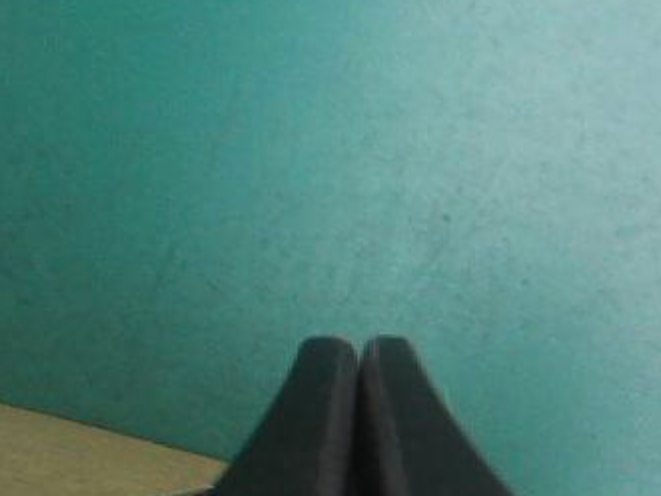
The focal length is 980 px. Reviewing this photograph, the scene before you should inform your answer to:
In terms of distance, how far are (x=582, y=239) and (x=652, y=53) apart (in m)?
0.062

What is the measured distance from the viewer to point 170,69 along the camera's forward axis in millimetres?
330

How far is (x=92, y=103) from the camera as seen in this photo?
1.097ft

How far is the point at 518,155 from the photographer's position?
30.6 cm

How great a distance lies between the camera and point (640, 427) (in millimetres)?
294

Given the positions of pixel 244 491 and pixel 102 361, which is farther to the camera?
pixel 102 361

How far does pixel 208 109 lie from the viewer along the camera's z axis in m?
0.326

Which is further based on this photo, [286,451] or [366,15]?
[366,15]

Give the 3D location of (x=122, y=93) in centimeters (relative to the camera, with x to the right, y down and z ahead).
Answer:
(-7.1, -5.3, 33.3)

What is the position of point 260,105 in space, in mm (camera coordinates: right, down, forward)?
(-23, -47, 323)

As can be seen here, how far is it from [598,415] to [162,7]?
0.631 feet

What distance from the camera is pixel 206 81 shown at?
0.327 metres

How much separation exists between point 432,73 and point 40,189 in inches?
5.40

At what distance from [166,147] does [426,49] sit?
9.2 cm

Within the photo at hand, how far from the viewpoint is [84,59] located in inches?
13.23

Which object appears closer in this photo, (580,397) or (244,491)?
(244,491)

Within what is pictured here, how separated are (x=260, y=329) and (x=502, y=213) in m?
0.085

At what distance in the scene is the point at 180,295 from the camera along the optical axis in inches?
12.74

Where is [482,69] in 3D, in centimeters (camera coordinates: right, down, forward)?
(4.8, -5.7, 31.0)

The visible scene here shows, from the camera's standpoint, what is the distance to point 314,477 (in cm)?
8.9

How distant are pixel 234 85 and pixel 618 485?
171mm
